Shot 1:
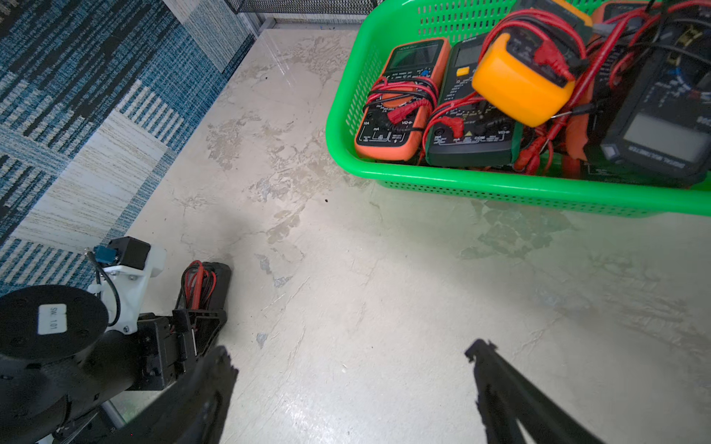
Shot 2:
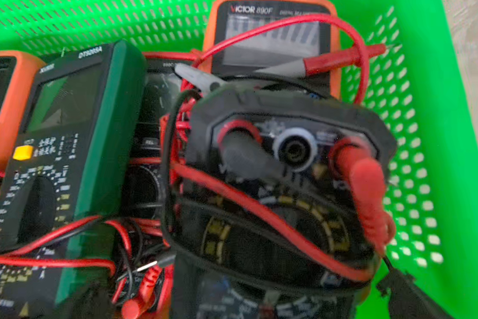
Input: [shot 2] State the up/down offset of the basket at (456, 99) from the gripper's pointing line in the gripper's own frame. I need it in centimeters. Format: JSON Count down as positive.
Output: {"down_cm": -4.1}
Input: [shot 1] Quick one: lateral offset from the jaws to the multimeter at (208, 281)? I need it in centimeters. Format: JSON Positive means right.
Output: {"right_cm": -19.6}
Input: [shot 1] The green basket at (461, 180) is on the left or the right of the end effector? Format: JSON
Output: {"value": "right"}
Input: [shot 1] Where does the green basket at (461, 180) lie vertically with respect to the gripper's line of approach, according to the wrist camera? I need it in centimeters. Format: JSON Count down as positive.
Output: {"down_cm": -1.9}
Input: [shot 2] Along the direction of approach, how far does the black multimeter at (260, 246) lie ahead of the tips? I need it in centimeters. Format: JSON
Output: {"value_cm": 0.5}
